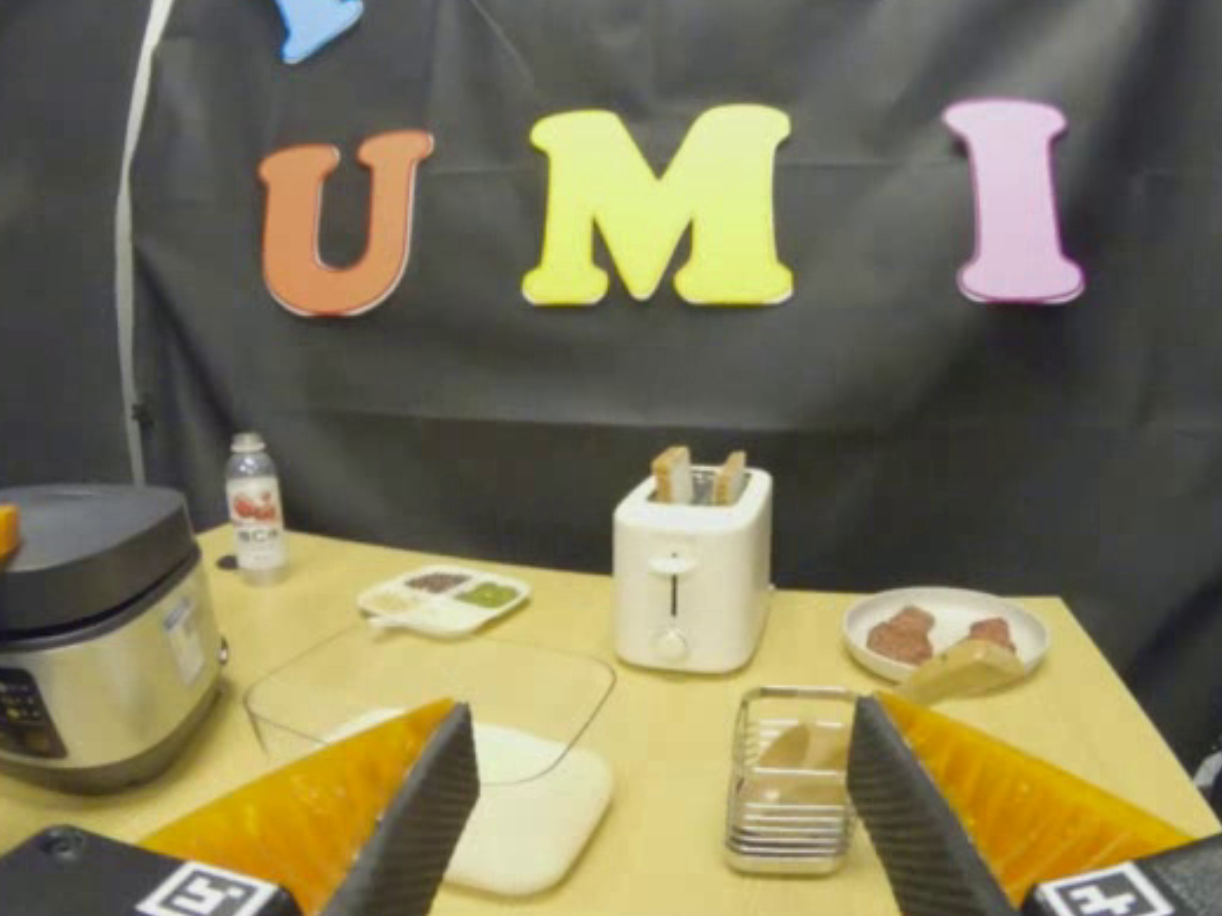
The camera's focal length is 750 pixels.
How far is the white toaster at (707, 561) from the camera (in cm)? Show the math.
Real size ≈ 13.8 cm
Endpoints: (610, 558), (770, 564)
Apparent size = √((770 - 610)² + (564 - 558)²) = 160 px
Distance = focal length × real size / apparent size = 750 × 13.8 / 160 = 64.7 cm
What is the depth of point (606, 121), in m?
0.973
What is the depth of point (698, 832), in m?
0.406
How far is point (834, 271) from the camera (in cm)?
90.6
